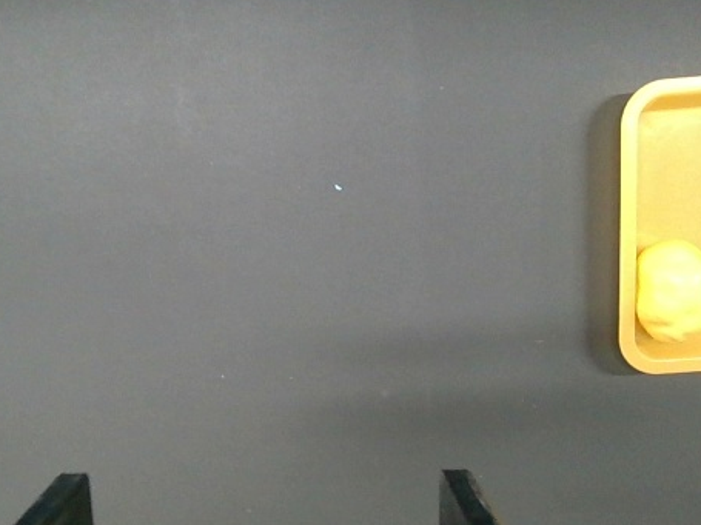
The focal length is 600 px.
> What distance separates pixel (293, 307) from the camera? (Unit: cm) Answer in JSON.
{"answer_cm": 57.4}
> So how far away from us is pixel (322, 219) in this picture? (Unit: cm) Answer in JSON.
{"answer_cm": 56.5}
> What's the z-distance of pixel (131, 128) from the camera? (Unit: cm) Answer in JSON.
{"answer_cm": 54.5}
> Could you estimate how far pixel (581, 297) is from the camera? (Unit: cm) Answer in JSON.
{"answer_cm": 58.8}
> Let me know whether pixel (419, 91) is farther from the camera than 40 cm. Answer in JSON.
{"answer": true}
